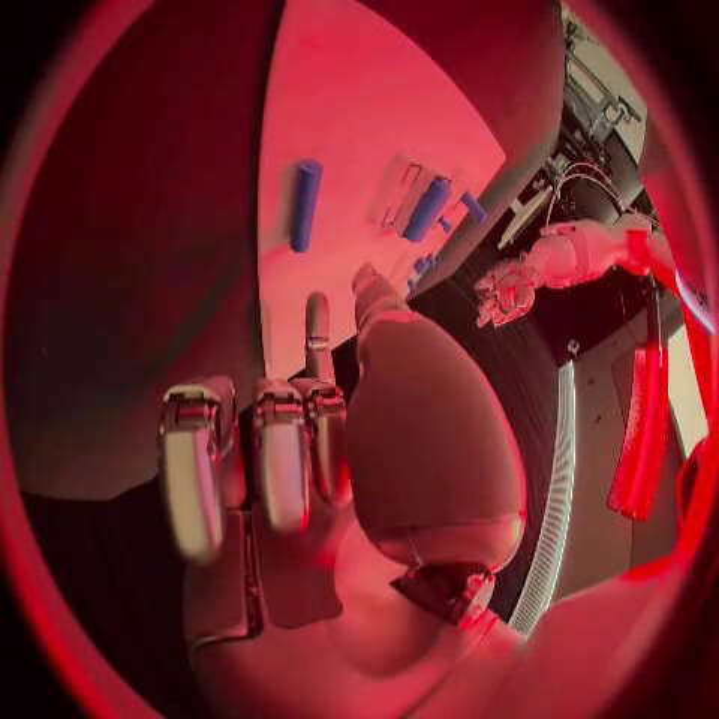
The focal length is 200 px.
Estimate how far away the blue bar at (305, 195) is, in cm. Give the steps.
True size ≈ 5.3 cm
Opposite edges: (298, 252), (311, 160)
Size in the image = √((311 - 298)² + (252 - 160)²) = 93 px
Distance from the camera = focal length · true size / size in the image = 200 · 5.3 / 93 = 11.4 cm
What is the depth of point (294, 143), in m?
0.086
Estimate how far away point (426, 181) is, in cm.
15.5
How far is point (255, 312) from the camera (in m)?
0.180
